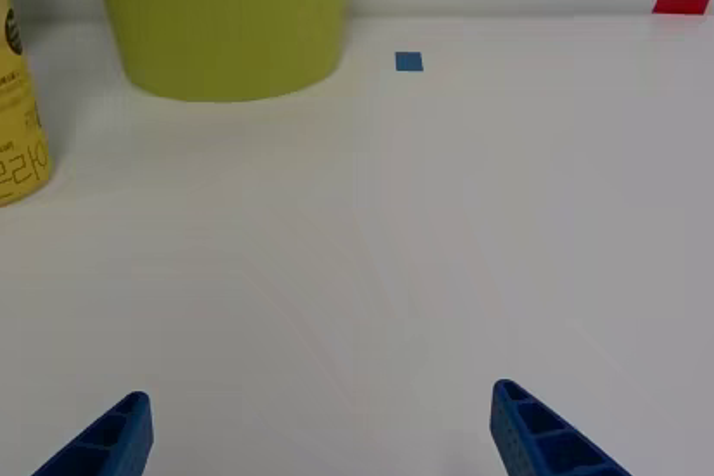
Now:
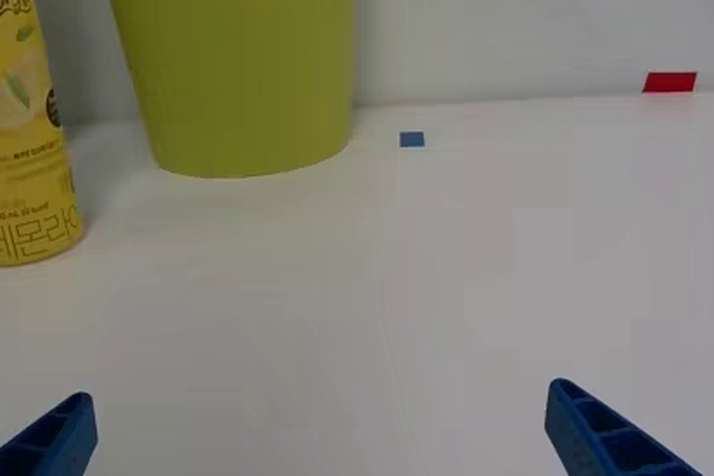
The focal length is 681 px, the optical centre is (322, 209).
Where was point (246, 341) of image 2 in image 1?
[243, 318]
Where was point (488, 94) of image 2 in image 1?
[488, 8]
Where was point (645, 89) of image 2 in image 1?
[655, 10]
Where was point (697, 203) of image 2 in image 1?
out of view
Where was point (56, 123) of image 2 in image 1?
[17, 50]
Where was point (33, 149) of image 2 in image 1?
out of view
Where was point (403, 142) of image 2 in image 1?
[399, 64]
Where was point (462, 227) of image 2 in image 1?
[470, 177]
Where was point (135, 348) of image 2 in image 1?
[121, 323]
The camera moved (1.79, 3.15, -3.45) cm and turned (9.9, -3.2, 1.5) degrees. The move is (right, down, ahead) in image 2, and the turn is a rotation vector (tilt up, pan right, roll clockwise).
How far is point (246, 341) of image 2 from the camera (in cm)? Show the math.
Match in image 1: (243, 318)
Lens distortion: small
With the camera's turn undone = (243, 318) rotated by (-9.9, 3.2, -1.5) degrees = (283, 444)
Shift in y = 444 - 341 = 103 px
Pixels from centre = 444 - 209 = 235 px
Depth = (focal length · move down - pixels from centre · move ahead) / shift = (681 · 3.15 - 235 · (-3.45)) / 103 = (2145.15 - (-810.75)) / 103 = 2955.9 / 103 = 28.7 cm
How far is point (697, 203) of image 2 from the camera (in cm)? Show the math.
Match in image 1: out of view, so can't triangulate
Depth ≈ 38.9 cm
